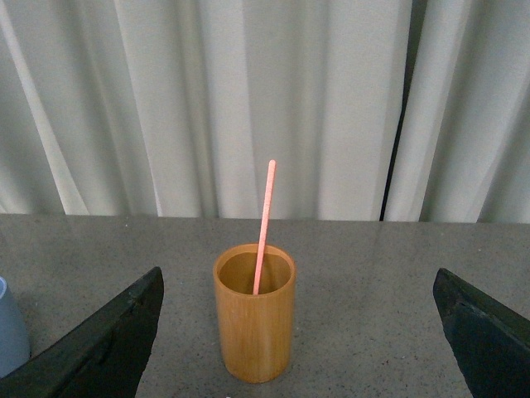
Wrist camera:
Input: How far to go forward till I'm level with the blue cup?
1: 165 mm
2: 273 mm
Output: 1
Input: The blue cup sideways from the fingers: how far?
1: right 288 mm
2: left 288 mm
Output: 2
Input: vertical gripper-frame offset to the blue cup?
1: up 236 mm
2: down 236 mm
Output: 2
